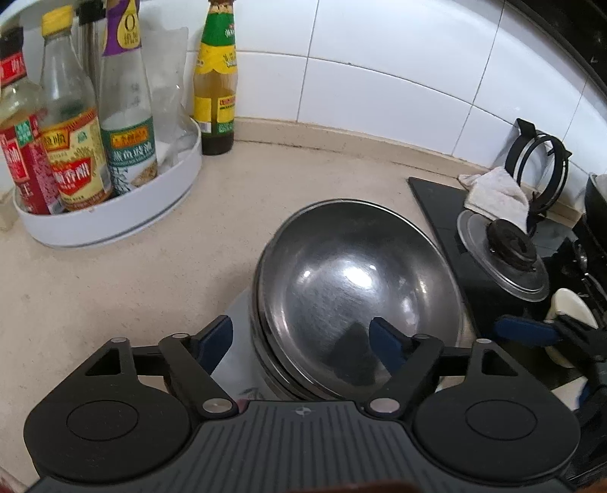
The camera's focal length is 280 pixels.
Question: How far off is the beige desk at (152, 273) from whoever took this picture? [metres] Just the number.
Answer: 0.257

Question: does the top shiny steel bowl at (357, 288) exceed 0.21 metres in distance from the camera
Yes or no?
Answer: No

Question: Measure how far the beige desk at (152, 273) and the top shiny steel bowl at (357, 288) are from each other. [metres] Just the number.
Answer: 0.208

